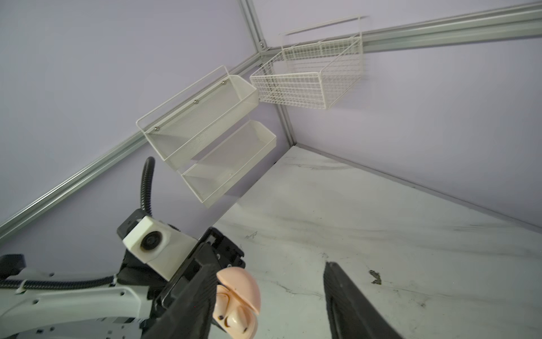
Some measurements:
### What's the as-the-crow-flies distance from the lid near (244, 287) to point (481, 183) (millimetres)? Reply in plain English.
I get 597 mm.

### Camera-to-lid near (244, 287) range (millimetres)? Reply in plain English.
I'd estimate 153 mm.

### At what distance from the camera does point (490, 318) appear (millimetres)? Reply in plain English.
Maybe 341 mm.

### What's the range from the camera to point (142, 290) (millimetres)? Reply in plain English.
Estimated at 285 mm.

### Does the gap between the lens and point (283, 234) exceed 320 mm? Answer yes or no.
Yes.

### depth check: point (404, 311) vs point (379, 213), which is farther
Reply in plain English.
Point (379, 213) is further away.

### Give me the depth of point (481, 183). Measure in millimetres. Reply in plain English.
I'd say 443 mm.

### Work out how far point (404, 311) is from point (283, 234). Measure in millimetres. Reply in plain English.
approx 328 mm

